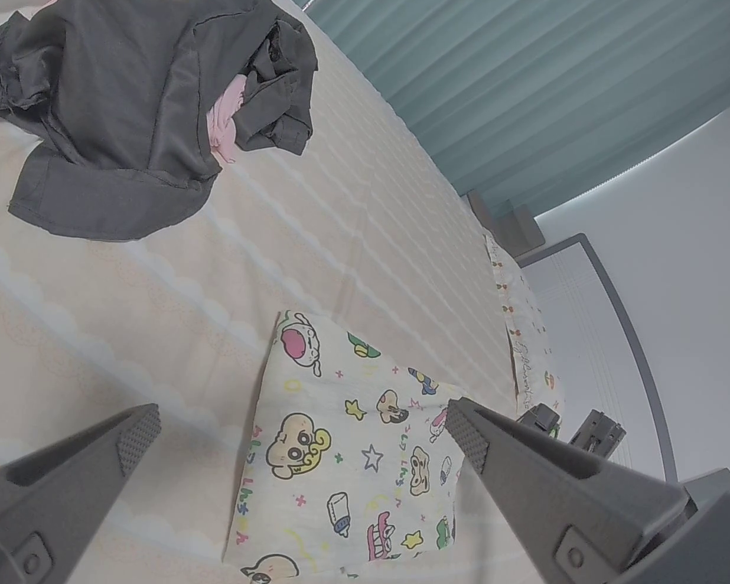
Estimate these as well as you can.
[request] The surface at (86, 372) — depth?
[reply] Estimated at 0.130 m.
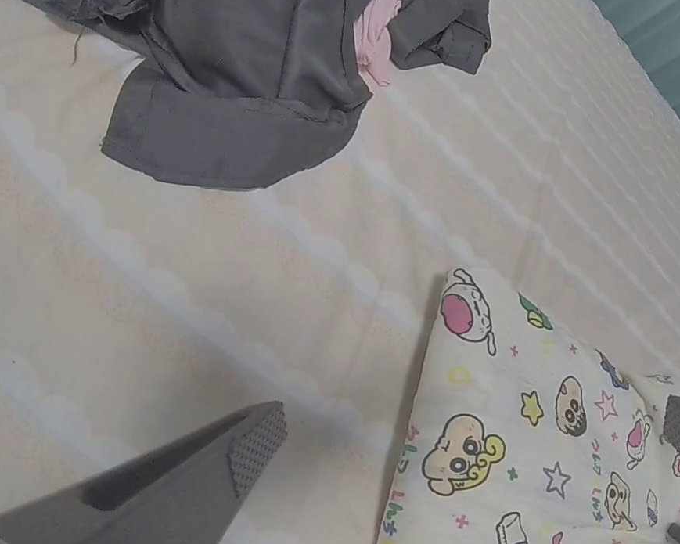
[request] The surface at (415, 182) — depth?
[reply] Estimated at 0.303 m.
